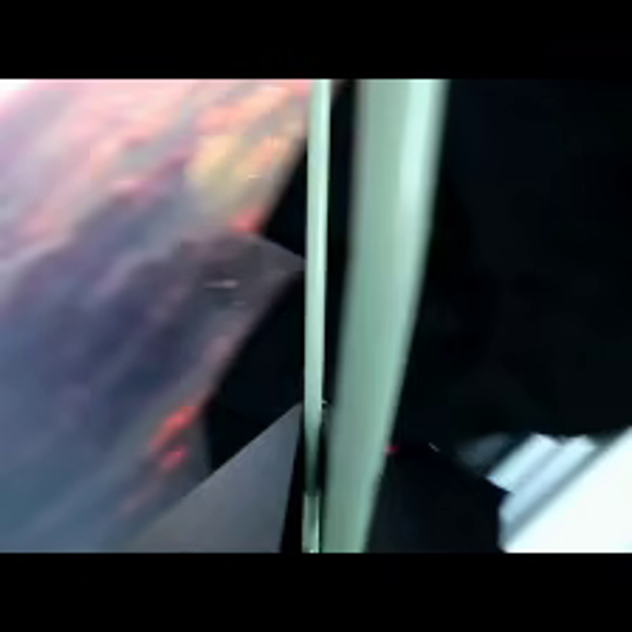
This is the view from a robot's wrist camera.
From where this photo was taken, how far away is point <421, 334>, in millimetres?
around 399 millimeters
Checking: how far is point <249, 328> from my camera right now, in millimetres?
around 405 millimeters
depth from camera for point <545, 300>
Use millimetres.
around 393 millimeters
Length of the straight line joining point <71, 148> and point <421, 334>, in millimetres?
around 229 millimeters
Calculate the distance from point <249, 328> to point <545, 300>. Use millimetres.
around 174 millimeters
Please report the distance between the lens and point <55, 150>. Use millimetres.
around 386 millimeters
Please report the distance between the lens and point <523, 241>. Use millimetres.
around 386 millimeters
